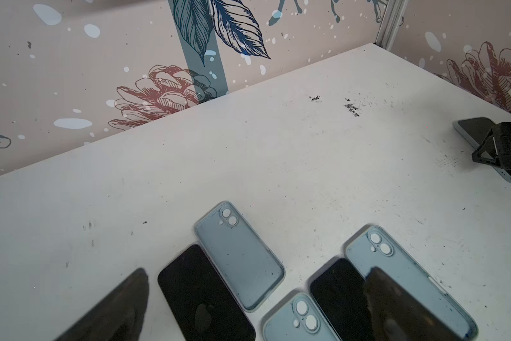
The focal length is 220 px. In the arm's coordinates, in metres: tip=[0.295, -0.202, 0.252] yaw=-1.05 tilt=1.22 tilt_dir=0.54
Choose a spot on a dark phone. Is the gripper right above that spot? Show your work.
Dark phone: at (337, 293)
Where the gripper would land: (265, 340)
Offset right in the image ≈ 0.097 m
Offset up in the image ≈ 0.043 m
Image right, in the arm's axes = (cos(yaw), sin(yaw)) = (cos(-1.05), sin(-1.05)) = (0.498, -0.867)
Image up, in the arm's axes = (-sin(yaw), cos(yaw)) = (0.867, 0.498)
Move = offset right × image right + offset up × image up = 0.097 × (0.498, -0.867) + 0.043 × (0.867, 0.498) = (0.086, -0.063) m
Target = tip + move = (0.295, -0.202) + (0.086, -0.063) = (0.381, -0.265) m
Length of the move = √(0.086² + (-0.063)²) = 0.107 m
Lined up (within 0.02 m)? 0.107 ≥ 0.02, so no
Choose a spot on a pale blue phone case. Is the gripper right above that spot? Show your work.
Pale blue phone case: at (367, 254)
Where the gripper would land: (265, 340)
Offset right in the image ≈ 0.156 m
Offset up in the image ≈ 0.091 m
Image right, in the arm's axes = (cos(yaw), sin(yaw)) = (cos(-1.05), sin(-1.05)) = (0.498, -0.867)
Image up, in the arm's axes = (-sin(yaw), cos(yaw)) = (0.867, 0.498)
Move = offset right × image right + offset up × image up = 0.156 × (0.498, -0.867) + 0.091 × (0.867, 0.498) = (0.157, -0.090) m
Target = tip + move = (0.295, -0.202) + (0.157, -0.090) = (0.452, -0.292) m
Length of the move = √(0.157² + (-0.090)²) = 0.181 m
Lined up (within 0.02 m)? 0.181 ≥ 0.02, so no
